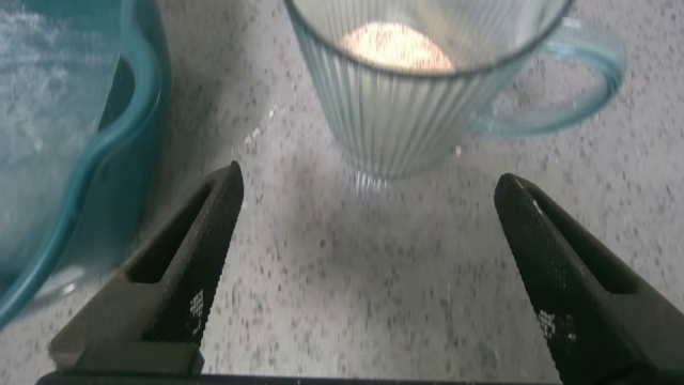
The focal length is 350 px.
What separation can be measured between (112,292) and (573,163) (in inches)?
8.45

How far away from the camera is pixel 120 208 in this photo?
15.6 centimetres

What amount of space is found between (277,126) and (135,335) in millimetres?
154

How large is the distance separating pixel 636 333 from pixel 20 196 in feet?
0.905

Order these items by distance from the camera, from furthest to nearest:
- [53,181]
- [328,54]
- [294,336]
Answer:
[53,181], [294,336], [328,54]

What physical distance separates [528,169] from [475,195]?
34mm

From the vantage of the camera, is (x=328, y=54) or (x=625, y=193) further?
(x=625, y=193)

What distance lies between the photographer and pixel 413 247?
182mm

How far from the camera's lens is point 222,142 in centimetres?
20.3

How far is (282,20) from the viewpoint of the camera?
0.727 ft

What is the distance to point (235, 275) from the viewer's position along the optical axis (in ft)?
0.602

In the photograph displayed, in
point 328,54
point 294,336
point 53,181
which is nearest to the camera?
point 328,54

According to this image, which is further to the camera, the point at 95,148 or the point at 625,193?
the point at 625,193

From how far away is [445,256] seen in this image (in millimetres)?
180

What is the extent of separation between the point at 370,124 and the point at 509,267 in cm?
10.9

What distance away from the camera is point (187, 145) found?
20.3 cm

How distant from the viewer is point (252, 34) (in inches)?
8.67

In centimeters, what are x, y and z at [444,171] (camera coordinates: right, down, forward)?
(5.8, -1.4, 19.2)

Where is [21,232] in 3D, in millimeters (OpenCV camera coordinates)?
(-178, 20, 192)

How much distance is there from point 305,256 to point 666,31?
251 millimetres

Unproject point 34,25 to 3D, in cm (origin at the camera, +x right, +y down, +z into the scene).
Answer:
(-19.1, -10.7, 21.6)

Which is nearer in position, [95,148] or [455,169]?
[95,148]

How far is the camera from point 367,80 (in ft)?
0.331
